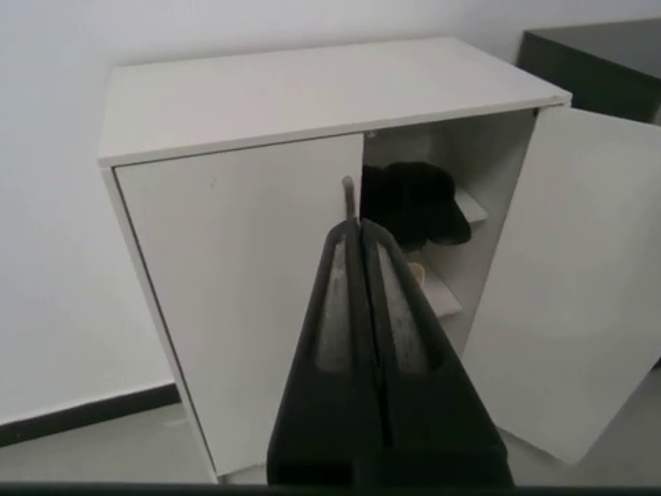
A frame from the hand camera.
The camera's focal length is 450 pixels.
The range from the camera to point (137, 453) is 90.7 cm.
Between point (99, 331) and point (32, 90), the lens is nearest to point (32, 90).
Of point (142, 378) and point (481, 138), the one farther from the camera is point (142, 378).
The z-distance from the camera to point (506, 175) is 60.2 cm.
